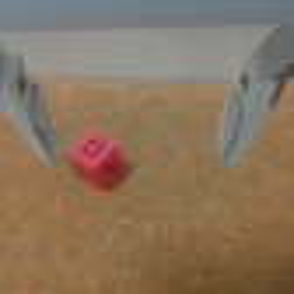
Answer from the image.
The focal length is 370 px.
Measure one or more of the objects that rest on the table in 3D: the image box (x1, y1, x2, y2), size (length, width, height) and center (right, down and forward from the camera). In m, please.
red letter cube: [66, 130, 122, 189], [0.036, 0.033, 0.036], [-0.045, 0.014, 0.337] m

